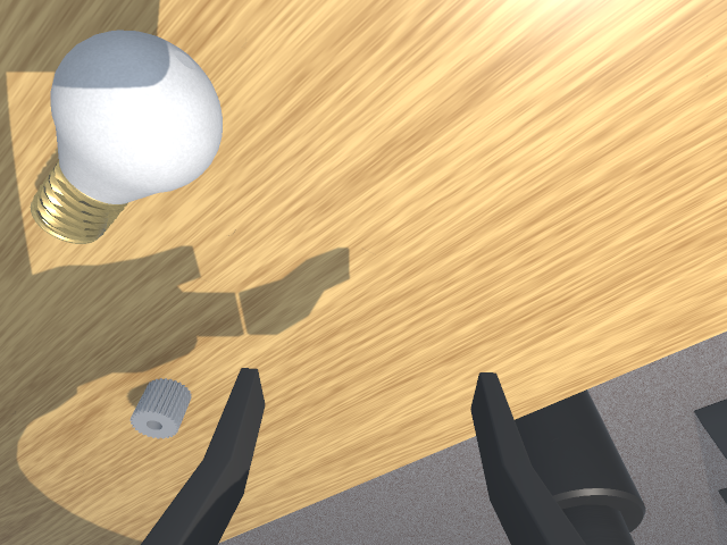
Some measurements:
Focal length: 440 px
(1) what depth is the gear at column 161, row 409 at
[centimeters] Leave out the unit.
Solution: 24.5
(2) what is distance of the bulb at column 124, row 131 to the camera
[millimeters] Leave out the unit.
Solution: 124
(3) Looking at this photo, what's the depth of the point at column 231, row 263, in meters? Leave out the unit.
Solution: 0.211
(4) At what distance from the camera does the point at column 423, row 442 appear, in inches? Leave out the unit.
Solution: 11.7
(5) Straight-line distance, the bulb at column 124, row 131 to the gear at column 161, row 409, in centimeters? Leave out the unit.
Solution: 17.5
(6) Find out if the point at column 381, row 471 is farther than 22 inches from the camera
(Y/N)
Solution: N.
